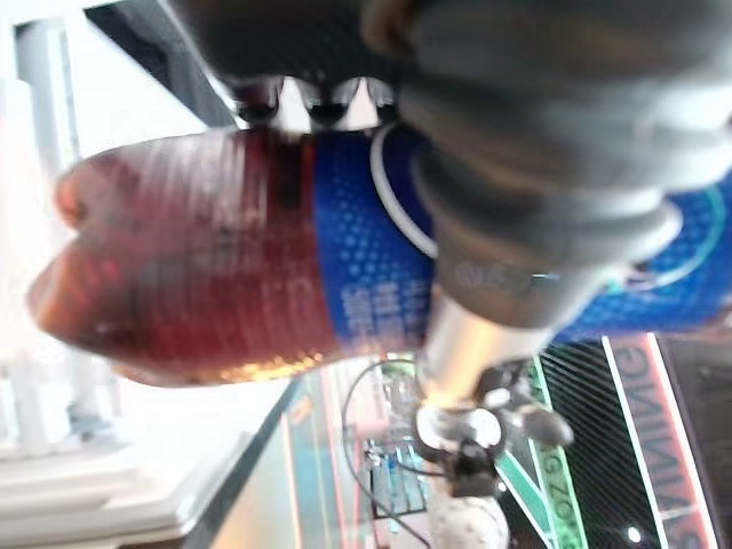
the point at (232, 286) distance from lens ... 3.0 inches
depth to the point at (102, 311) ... 3.1 inches
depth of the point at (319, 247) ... 3.0 inches
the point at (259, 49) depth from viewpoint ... 2.6 inches
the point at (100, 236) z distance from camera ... 3.2 inches
